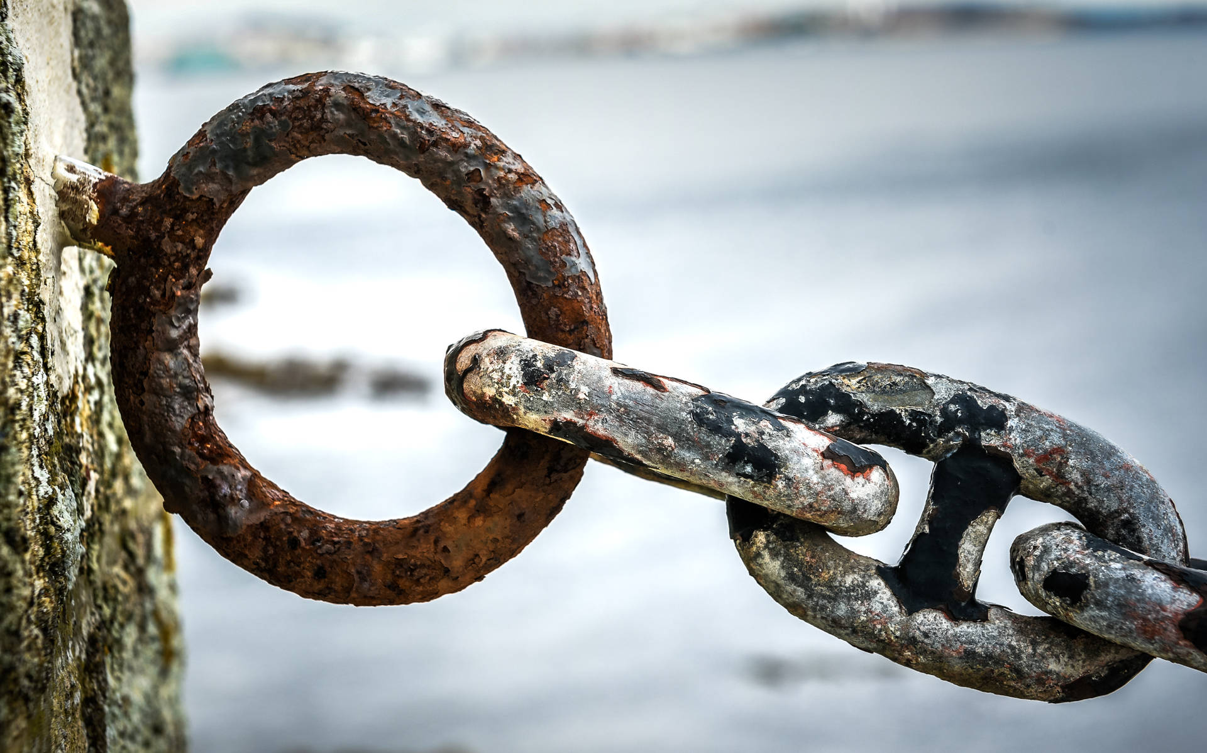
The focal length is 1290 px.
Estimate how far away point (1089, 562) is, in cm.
42.7
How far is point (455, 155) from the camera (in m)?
0.454
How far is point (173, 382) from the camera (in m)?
0.473
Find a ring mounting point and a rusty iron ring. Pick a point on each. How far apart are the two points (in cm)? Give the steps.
Ring mounting point: pixel (80, 200), depth ≈ 47.5 cm
Rusty iron ring: pixel (181, 387), depth ≈ 47.5 cm
Difference in the image plane ≈ 7.8 cm
Depth difference = 47.5 − 47.5 = 0.0 cm
Distance = √(difference in the image plane² + depth difference²) = √(7.8² + 0.0²) = 7.8 cm
